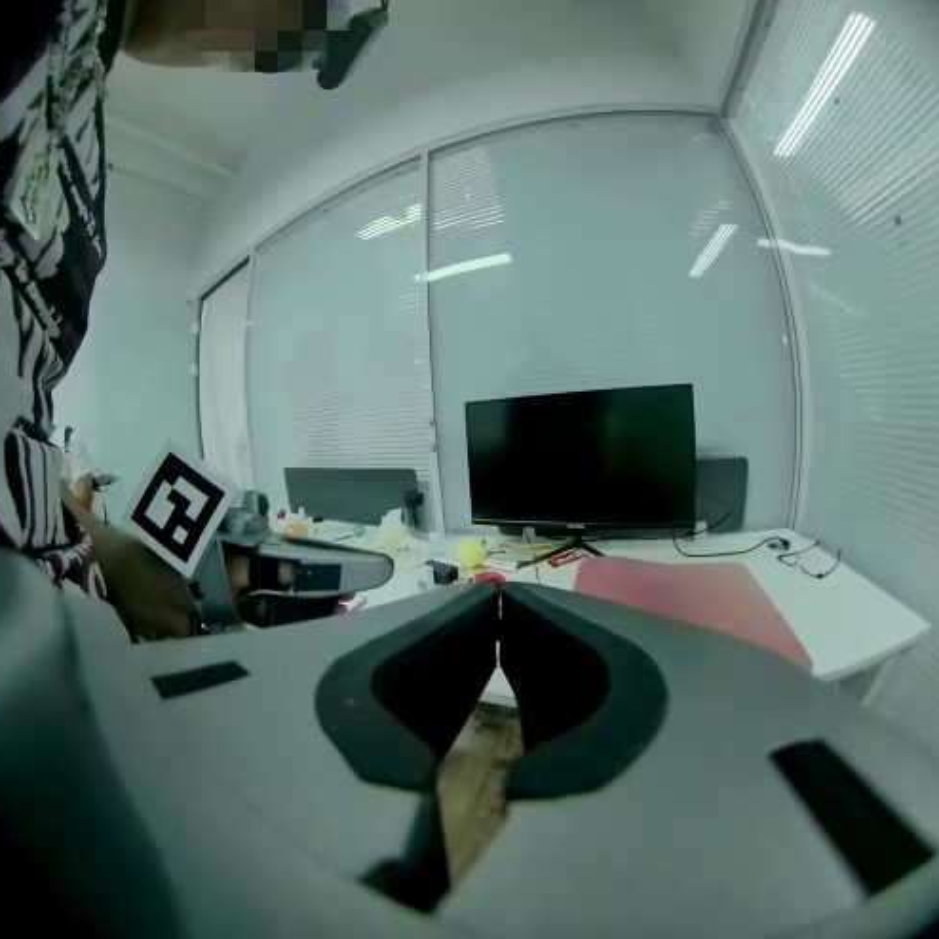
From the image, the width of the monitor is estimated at 37.9cm.
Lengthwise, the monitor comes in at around 60.3cm.
